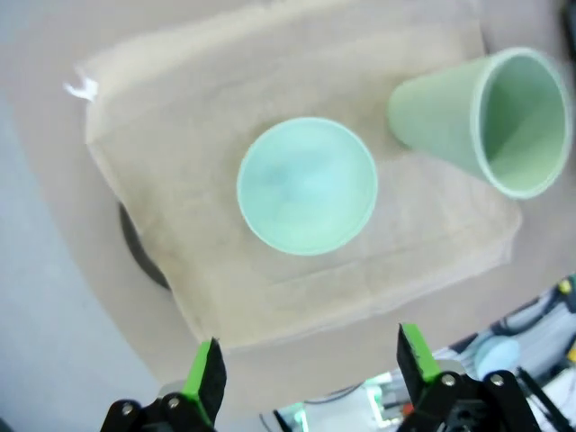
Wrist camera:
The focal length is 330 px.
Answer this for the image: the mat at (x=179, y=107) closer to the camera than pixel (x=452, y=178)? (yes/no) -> Yes.
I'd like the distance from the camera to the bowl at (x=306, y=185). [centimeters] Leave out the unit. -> 29.6
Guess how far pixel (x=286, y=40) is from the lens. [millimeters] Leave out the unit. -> 266
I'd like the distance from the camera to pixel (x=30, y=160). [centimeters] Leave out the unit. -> 26.5
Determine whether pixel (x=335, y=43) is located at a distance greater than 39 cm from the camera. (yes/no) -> No.
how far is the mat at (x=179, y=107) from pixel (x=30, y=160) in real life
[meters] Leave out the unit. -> 0.174
